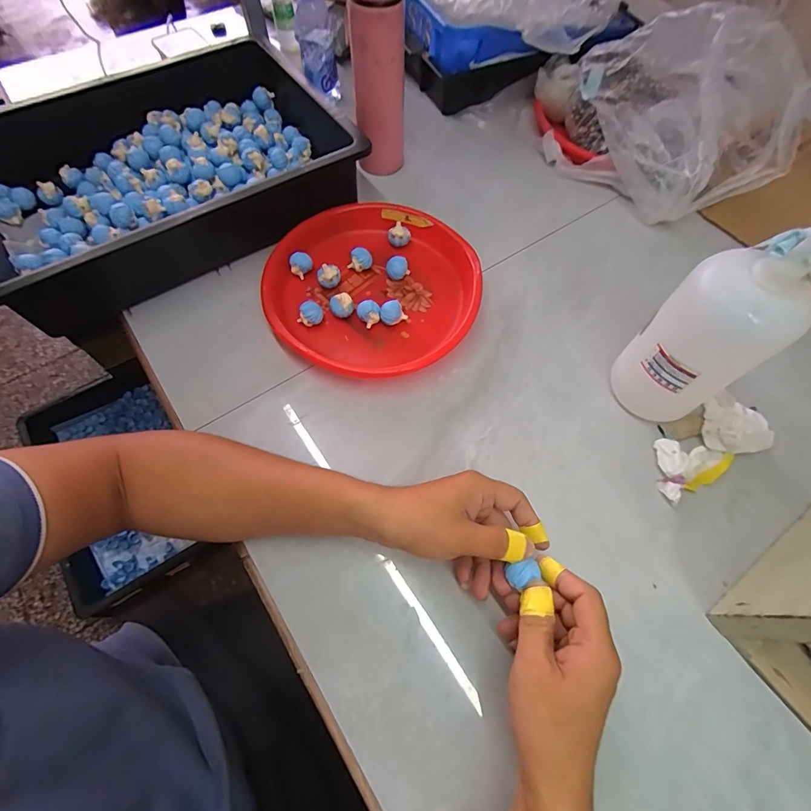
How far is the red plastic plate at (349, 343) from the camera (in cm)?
51.3
